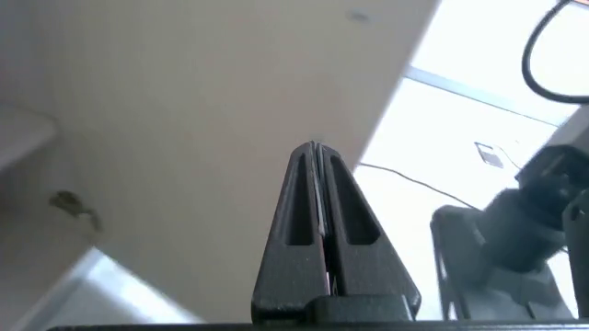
depth reading for point <155, 17>: 29 cm
distance to point <154, 284> minus distance to point <269, 262>: 54 cm
straight-line distance point <100, 74> to point <199, 135>: 13 cm
point <101, 190> distance from lens: 46 cm
